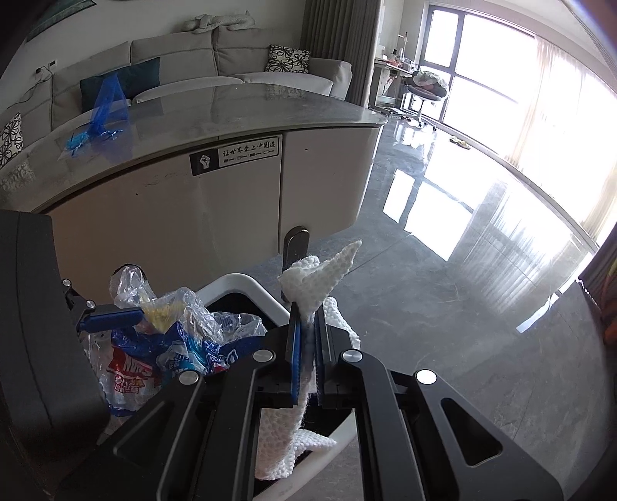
Query: From where the camera stands, is the spot at pixel [211, 192] or the spot at pixel [466, 338] closer?
Result: The spot at pixel [211, 192].
Query: From where the camera stands, is the spot at pixel [393, 126] or the spot at pixel [146, 229] closer?
Result: The spot at pixel [146, 229].
Query: From where the camera stands, is the spot at pixel [269, 380] or the spot at pixel [374, 261] closer?
Result: The spot at pixel [269, 380].
Query: Tell me the distance from the viewpoint to the spot at pixel [226, 117]. (Unit: mm)
Result: 284mm.
Query: how far is it the spot at pixel [374, 261] to the spot at pixel [393, 126]
(Unit: mm)
Result: 2130mm.
Query: How long would a straight line from the spot at pixel [269, 380] to the spot at pixel [466, 338] be? (Unit: mm)
Result: 665mm.
